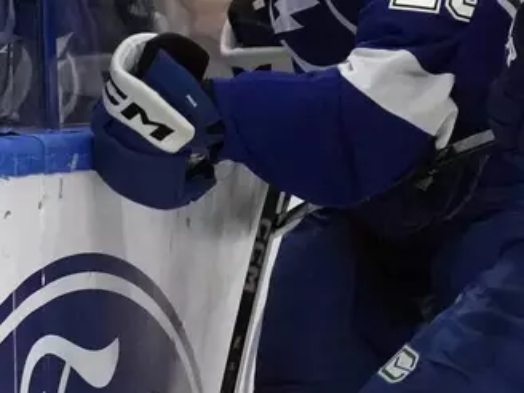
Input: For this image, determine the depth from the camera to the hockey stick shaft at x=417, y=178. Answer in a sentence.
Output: I'd say 2.95 m.
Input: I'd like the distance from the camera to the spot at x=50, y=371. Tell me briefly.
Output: 2.73 m from the camera.
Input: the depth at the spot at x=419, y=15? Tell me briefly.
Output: Looks like 2.84 m.
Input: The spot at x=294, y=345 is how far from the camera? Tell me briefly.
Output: 3.06 m, roughly.
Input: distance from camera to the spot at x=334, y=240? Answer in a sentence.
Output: It's about 3.11 m away.
